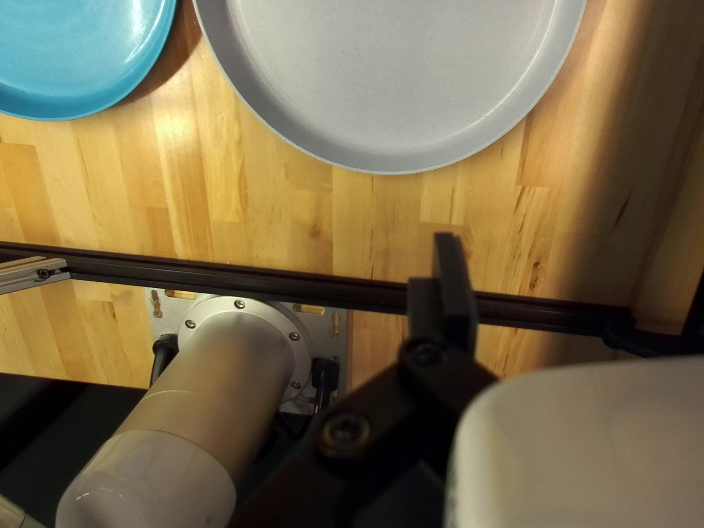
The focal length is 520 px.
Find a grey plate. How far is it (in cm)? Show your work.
Location: (390, 69)
Edges: (234, 87), (548, 87)
Apparent span = 548 - 234 = 314 px
True span ≈ 21.4 cm
Distance = focal length · true span / apparent span = 520 · 21.4 / 314 = 35.4 cm
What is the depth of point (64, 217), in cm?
45.3
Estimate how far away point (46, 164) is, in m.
0.431
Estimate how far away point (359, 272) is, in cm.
44.4
